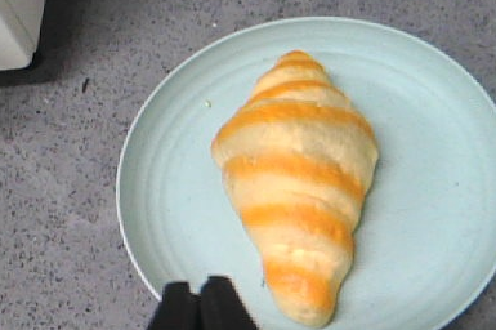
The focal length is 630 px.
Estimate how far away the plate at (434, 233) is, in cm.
32.6
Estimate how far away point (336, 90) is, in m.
0.334
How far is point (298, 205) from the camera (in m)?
0.297
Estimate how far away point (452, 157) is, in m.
0.334
